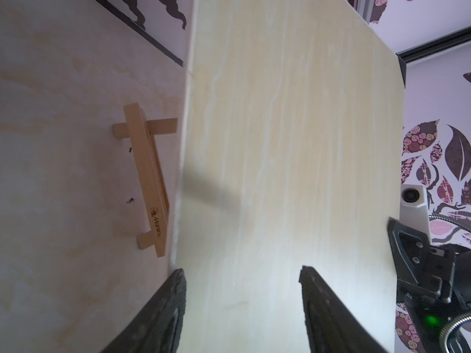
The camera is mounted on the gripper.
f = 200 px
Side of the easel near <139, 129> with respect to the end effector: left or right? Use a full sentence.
For alignment with the easel near <139, 129>, the direction of travel is left.
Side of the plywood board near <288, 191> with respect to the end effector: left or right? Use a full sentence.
For alignment with the plywood board near <288, 191>, the direction of travel is right.
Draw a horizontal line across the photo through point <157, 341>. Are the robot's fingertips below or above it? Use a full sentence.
In the photo, the robot's fingertips are above point <157, 341>.
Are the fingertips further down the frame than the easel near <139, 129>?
Yes.
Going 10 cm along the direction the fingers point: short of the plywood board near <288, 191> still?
No.
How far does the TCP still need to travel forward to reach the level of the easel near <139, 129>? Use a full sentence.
In the gripper's forward direction, the gap from the tips to the easel near <139, 129> measures 19.1 cm.
